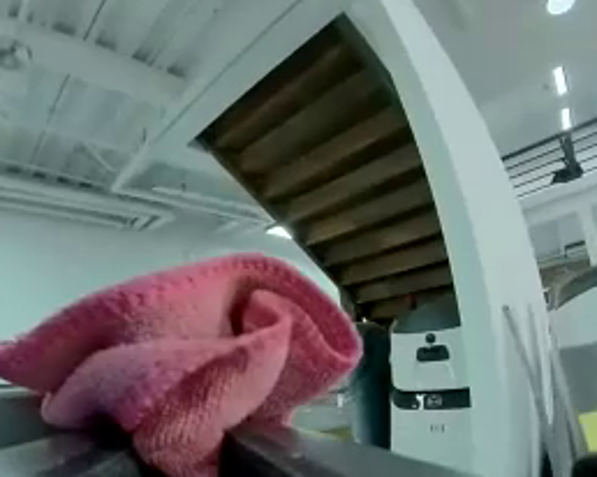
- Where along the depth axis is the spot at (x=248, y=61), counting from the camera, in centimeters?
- 169.9 cm or so.
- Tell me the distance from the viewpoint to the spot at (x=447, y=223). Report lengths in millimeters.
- Approximately 1164 mm.
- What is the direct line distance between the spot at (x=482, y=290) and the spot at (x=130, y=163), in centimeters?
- They're about 223.7 cm apart.
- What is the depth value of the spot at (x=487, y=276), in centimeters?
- Somewhere near 107.5 cm.
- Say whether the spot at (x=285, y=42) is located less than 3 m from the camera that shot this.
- yes
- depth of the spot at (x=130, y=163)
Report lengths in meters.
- Somewhere near 2.283 m.
